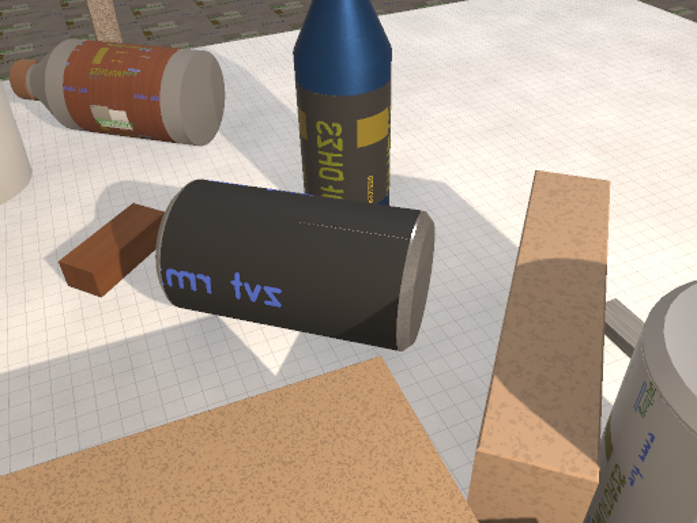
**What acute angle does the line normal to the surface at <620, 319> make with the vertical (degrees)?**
About 0 deg

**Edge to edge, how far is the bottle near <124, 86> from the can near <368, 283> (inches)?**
About 4.5 in

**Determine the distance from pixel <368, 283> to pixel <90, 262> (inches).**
About 6.4 in

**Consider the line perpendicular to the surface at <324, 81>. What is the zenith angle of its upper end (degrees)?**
About 90 deg

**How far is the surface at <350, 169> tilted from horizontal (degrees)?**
About 90 deg

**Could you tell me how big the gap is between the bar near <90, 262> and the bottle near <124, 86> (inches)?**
About 3.1 in

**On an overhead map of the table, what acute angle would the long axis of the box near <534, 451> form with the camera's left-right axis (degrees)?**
About 71 deg

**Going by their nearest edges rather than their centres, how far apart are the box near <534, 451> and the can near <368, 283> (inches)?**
About 1.5 in

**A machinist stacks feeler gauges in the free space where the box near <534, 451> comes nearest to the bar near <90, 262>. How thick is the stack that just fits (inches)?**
About 8.0 in

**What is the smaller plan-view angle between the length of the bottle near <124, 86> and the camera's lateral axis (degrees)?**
About 17 deg

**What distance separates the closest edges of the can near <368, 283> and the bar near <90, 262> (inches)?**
About 1.6 in

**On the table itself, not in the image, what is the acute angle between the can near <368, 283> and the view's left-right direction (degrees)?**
About 16 deg

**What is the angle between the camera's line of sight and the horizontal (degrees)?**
About 39 deg

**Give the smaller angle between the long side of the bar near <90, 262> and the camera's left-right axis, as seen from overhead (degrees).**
About 65 deg

